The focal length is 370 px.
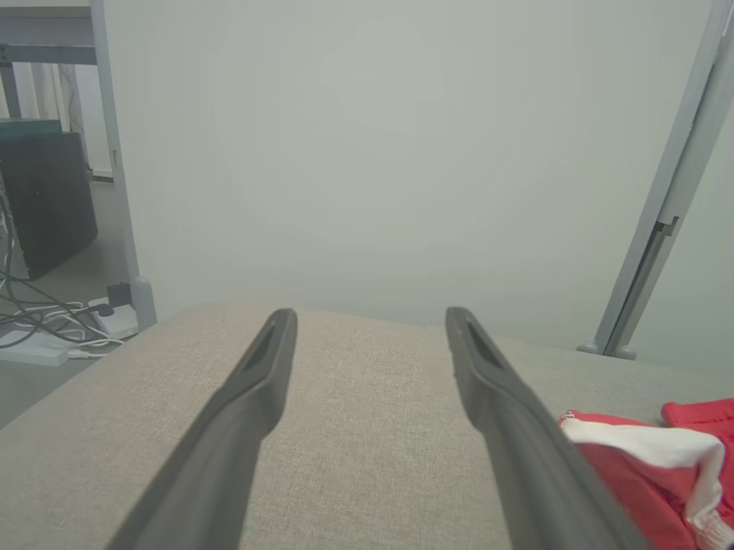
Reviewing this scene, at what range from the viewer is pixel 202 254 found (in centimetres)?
79.4

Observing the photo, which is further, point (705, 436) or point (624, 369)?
point (624, 369)

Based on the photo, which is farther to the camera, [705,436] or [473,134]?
[473,134]

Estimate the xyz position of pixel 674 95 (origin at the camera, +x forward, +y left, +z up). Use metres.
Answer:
(0.563, -0.473, 0.278)

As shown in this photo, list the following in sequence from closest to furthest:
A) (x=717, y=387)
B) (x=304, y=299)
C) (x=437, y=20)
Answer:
(x=717, y=387), (x=437, y=20), (x=304, y=299)

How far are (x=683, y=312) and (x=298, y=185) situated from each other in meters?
0.758

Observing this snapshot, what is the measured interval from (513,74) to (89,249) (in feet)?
6.123

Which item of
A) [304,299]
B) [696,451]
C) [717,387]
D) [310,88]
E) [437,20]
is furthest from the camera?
[304,299]

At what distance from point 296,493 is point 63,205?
5.934 feet

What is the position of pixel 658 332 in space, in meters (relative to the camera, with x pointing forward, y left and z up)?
(0.699, -0.564, -0.112)

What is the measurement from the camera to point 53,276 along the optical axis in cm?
142.9

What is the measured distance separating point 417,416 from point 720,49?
714 mm

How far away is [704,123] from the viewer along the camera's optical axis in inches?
22.53

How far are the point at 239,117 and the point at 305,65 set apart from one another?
0.148 metres

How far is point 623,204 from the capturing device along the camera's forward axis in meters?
0.629

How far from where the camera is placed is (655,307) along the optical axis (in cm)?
68.4

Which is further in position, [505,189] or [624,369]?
[505,189]

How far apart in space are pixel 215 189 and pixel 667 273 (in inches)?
33.57

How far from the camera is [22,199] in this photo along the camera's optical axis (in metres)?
1.274

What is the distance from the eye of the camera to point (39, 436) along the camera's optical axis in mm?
279

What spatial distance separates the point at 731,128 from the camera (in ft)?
1.851

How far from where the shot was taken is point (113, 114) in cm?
71.0

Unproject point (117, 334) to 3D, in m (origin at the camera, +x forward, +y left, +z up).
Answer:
(1.047, 0.694, -0.168)
